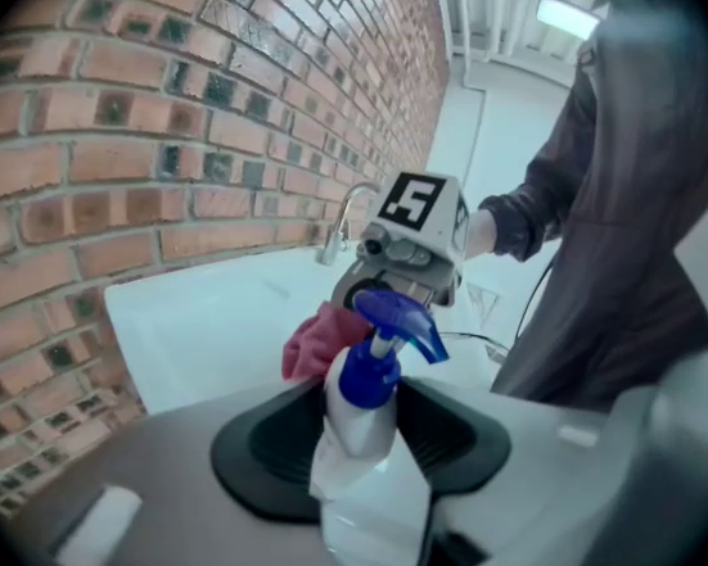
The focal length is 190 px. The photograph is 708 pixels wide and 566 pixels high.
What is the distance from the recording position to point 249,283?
34.1cm

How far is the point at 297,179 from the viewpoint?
41.8 cm

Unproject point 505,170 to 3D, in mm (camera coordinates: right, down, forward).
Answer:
(1236, -937, 1215)

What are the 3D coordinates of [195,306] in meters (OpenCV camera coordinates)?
(-0.237, 0.033, 0.243)

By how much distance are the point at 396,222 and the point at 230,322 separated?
0.875 ft

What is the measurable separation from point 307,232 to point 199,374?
0.442 m

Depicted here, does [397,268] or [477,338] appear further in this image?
[477,338]

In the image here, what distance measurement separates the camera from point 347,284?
0.200 metres

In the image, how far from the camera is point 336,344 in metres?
0.143

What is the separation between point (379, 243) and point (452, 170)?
5.708 feet

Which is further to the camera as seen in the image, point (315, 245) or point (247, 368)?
point (315, 245)

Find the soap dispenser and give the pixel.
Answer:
(364, 407)

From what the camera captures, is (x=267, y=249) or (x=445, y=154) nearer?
(x=267, y=249)

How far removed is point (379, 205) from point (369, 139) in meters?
0.613

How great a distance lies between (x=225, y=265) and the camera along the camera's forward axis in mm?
330

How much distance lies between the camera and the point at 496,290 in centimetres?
129.8

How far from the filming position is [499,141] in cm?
117.1

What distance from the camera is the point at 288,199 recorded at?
42.3cm
